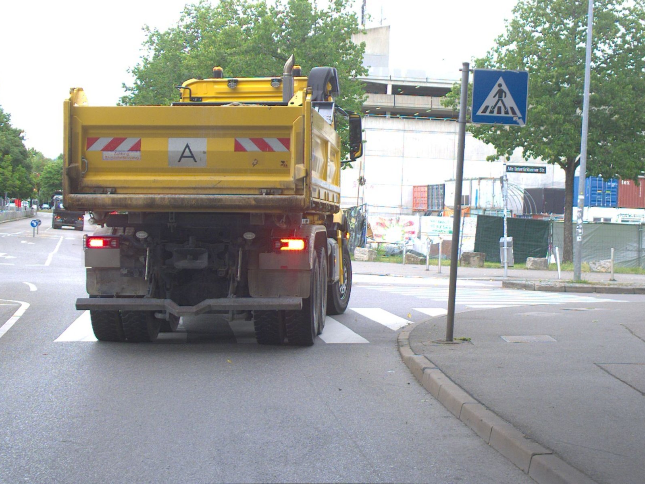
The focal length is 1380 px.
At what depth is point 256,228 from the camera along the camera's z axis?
14.5 m

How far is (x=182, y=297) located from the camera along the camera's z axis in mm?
15036

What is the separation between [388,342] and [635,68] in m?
32.6

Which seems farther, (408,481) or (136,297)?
(136,297)

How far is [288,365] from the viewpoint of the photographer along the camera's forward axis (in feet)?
43.6

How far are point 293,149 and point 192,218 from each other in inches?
54.9

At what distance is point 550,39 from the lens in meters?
48.9

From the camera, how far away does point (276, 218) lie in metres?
14.5

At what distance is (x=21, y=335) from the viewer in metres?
16.1

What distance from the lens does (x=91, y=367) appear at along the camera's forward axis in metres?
13.1

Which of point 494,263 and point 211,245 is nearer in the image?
point 211,245

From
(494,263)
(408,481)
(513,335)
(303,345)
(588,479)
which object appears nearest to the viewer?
(588,479)

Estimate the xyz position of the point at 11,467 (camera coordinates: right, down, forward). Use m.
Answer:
(-1.79, 1.29, 7.95)

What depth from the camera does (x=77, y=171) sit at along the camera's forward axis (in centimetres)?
1390

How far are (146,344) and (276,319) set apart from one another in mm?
1544

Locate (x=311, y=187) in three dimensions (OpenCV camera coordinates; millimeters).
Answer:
(-107, -543, 13805)

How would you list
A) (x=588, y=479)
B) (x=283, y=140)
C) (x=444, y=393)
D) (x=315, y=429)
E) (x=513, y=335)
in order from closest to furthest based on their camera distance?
(x=588, y=479) → (x=315, y=429) → (x=444, y=393) → (x=283, y=140) → (x=513, y=335)

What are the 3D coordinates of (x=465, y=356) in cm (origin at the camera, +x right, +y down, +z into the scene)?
(138, 111, 1342)

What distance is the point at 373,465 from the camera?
8.13 meters

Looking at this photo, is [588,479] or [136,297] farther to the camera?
[136,297]

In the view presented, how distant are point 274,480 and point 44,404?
332cm

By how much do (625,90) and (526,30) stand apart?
4736mm

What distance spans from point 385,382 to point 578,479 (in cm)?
480
